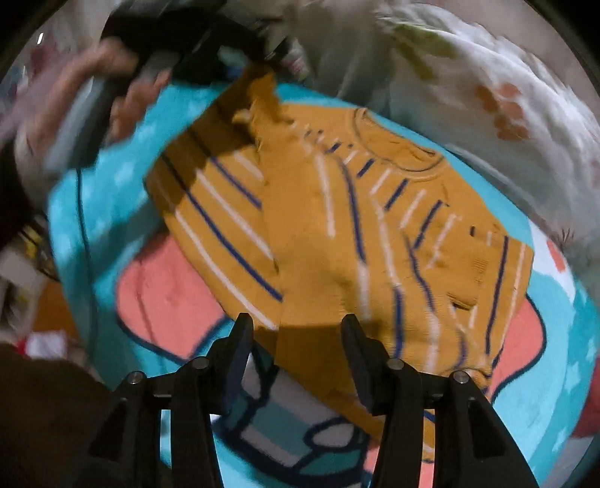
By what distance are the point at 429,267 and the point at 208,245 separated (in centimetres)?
18.8

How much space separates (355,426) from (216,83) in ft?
1.98

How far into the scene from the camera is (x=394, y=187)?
204 millimetres

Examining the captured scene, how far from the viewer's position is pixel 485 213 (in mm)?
192

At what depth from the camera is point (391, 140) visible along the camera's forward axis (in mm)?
258

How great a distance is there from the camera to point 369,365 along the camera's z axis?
0.08m

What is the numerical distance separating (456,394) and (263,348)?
13.7 cm

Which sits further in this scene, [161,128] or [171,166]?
[161,128]

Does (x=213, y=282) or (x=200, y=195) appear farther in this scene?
(x=200, y=195)

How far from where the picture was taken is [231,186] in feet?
0.70

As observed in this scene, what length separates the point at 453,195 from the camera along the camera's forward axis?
21.1cm

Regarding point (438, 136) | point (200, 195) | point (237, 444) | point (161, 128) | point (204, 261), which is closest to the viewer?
point (237, 444)

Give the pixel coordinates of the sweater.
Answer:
[337, 225]

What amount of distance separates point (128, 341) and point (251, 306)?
0.13 m

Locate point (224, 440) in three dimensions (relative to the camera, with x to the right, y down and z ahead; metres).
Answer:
(-0.055, 0.140, 0.129)

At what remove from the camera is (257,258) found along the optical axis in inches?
7.28

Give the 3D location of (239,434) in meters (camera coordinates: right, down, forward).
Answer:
(-0.043, 0.133, 0.132)

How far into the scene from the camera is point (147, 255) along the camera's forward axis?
0.660 feet
